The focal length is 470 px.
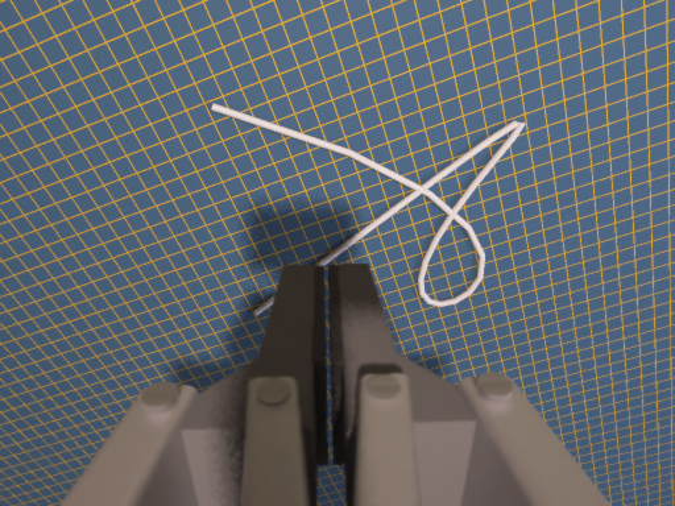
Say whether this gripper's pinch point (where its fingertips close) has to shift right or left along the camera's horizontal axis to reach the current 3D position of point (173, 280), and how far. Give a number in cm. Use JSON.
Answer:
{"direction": "left", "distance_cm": 8.2}

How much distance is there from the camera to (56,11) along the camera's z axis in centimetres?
18.1

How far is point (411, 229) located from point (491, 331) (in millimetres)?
81

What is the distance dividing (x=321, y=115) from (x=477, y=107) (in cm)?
6.8

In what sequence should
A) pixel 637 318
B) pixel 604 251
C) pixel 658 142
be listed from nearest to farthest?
1. pixel 658 142
2. pixel 604 251
3. pixel 637 318

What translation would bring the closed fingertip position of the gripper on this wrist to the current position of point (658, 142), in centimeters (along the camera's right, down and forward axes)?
(14.8, -6.3, 10.8)

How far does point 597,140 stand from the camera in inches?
8.32

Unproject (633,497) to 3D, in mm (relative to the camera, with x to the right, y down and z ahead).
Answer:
(214, 177, 339)

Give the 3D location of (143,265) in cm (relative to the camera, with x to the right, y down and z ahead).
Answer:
(-9.8, 0.6, 23.6)

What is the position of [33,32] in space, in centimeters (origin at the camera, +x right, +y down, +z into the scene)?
(-12.0, -8.7, 18.4)

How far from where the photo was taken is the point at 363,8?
0.184 meters

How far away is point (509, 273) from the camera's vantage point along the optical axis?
24.4 centimetres

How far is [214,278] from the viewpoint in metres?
0.241

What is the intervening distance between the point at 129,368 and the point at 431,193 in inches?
7.65

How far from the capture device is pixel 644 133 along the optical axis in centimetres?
21.1

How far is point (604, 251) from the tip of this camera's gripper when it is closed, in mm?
194

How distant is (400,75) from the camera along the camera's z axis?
196 mm

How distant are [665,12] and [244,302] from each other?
0.743ft

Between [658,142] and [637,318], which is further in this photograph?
[637,318]

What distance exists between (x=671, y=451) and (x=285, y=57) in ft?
1.146

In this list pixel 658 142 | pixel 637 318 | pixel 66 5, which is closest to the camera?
pixel 66 5

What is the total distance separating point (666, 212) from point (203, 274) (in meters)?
0.232

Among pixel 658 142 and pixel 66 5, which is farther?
pixel 658 142

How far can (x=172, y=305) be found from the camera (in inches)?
9.75

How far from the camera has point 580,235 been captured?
23.4 centimetres

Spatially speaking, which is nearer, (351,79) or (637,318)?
(351,79)

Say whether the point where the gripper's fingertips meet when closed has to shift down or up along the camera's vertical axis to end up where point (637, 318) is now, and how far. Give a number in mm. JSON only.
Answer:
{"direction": "down", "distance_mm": 23}
